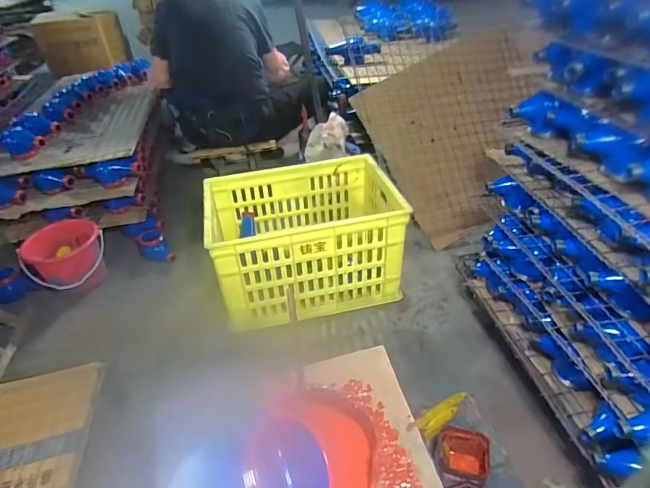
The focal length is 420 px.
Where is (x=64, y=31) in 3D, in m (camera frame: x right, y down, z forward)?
(-1.354, -1.104, 2.112)

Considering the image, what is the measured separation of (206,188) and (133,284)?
40.7 cm

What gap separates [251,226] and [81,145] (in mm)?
674

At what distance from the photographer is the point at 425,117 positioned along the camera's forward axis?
53.66 inches

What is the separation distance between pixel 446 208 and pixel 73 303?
1189mm

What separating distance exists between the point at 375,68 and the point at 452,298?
75.3cm

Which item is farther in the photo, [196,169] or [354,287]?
[196,169]

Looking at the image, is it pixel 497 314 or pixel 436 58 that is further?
pixel 436 58

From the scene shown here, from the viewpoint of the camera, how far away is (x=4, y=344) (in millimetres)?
1069

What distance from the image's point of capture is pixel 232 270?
997 millimetres

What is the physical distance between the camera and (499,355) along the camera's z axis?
3.432ft

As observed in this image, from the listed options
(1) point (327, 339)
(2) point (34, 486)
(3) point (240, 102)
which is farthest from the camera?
(3) point (240, 102)

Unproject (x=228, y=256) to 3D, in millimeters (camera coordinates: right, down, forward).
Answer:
(-226, 29, 962)

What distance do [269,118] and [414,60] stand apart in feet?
1.73

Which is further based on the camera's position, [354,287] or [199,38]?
[199,38]

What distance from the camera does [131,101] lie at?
170.1cm

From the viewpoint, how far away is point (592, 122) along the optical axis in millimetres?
721

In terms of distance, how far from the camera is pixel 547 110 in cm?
80.8

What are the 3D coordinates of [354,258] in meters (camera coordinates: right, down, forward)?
(0.076, 0.039, 1.078)

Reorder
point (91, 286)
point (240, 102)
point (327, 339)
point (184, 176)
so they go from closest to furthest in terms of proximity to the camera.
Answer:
point (327, 339) → point (91, 286) → point (240, 102) → point (184, 176)

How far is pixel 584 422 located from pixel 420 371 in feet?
1.07

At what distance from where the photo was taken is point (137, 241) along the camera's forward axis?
1353 millimetres

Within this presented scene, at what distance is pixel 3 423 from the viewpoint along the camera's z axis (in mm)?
821
